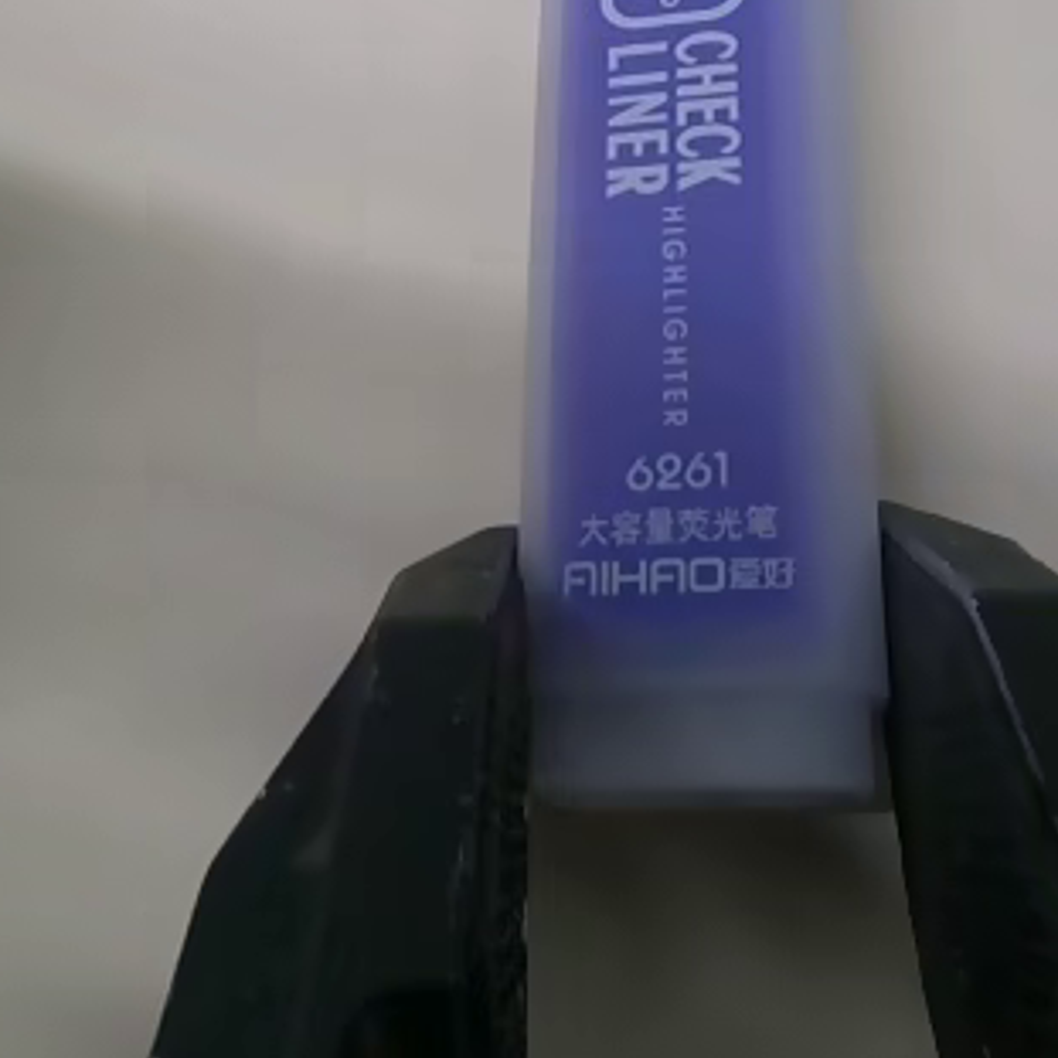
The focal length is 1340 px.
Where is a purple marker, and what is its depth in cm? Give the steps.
Location: (699, 511)
Edges: (537, 212), (853, 201)
Span in the image = √((853 - 537)² + (212 - 201)²) = 316 px
Actual span ≈ 2.3 cm
Distance from the camera = focal length · actual span / span in the image = 1340 · 2.3 / 316 = 9.8 cm
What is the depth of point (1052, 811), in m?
0.064
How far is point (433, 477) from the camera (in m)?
0.117
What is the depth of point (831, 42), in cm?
10.4
